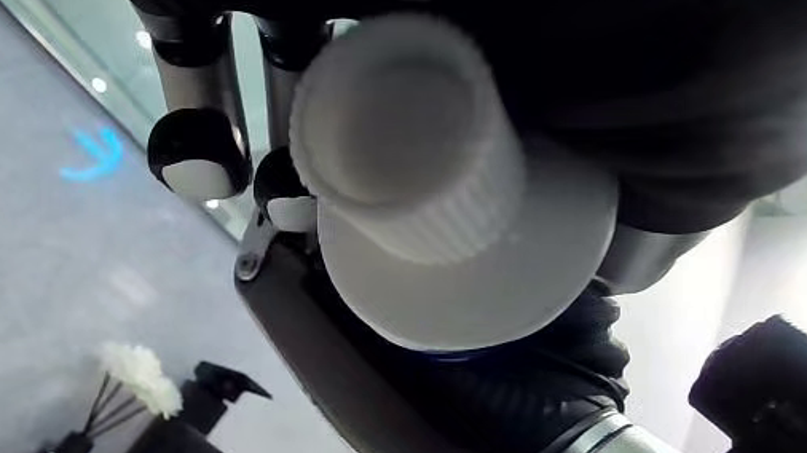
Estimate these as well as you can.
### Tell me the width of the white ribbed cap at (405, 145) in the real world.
I'd estimate 2.5 cm.

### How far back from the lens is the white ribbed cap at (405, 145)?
Depth: 5.8 cm.

